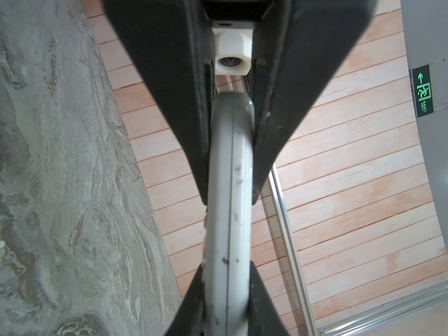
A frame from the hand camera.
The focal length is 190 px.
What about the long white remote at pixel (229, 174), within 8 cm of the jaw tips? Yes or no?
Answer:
yes
